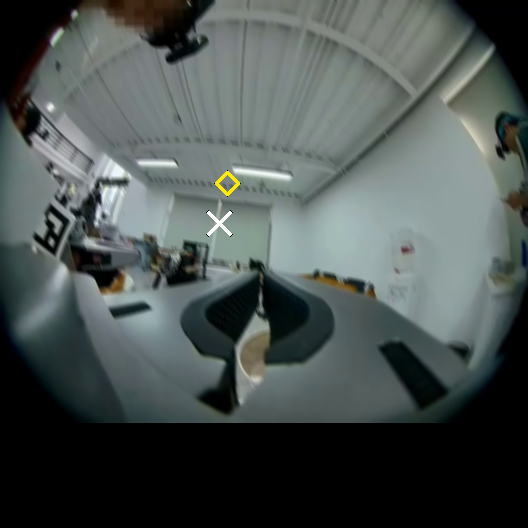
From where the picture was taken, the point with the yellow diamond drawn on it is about 369 centimetres away.
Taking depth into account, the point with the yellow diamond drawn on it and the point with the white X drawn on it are 127 centimetres apart.
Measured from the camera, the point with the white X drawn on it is 385 centimetres away.
